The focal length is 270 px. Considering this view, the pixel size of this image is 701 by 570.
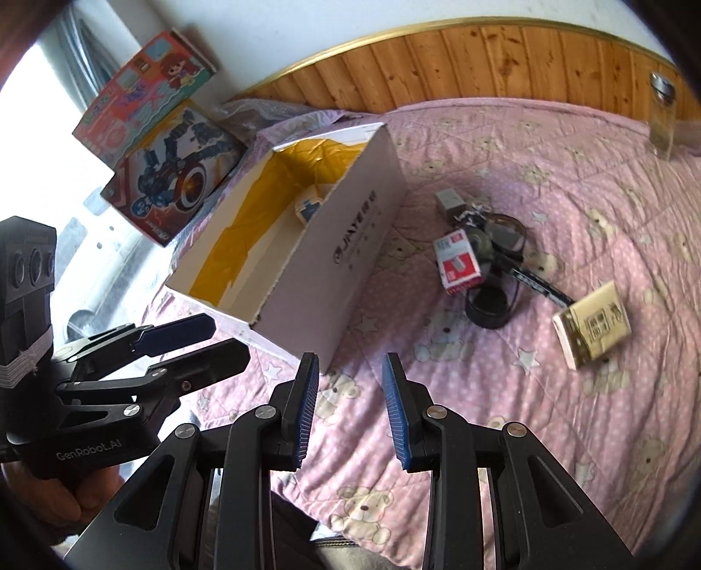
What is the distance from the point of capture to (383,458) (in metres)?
0.209

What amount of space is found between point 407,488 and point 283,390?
0.586 ft

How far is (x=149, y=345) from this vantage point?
5.47 inches

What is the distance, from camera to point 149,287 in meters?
0.628

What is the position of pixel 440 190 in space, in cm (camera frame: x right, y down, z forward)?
(13.9, -14.9, 36.8)

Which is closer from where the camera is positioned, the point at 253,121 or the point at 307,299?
the point at 307,299

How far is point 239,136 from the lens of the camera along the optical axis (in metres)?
0.789

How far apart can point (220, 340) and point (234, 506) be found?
39.1 centimetres

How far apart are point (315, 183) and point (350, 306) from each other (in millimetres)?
275

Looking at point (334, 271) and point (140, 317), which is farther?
point (140, 317)

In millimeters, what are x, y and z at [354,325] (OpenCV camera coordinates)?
(8, 40, 305)

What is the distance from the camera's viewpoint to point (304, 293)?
0.235 m

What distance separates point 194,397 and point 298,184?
0.421 m

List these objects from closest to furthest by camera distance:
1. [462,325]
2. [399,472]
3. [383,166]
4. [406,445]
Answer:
1. [406,445]
2. [399,472]
3. [462,325]
4. [383,166]

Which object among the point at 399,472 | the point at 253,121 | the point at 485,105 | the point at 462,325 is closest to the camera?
the point at 399,472

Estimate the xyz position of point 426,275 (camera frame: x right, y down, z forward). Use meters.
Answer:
(0.090, -0.017, 0.301)

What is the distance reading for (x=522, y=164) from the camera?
1.085 feet

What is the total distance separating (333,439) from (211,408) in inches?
7.76

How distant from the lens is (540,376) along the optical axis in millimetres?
188

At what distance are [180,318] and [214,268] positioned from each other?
0.192 meters

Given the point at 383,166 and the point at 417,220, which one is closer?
the point at 383,166

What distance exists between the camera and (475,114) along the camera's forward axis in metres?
0.462

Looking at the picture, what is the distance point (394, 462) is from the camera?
0.204 m
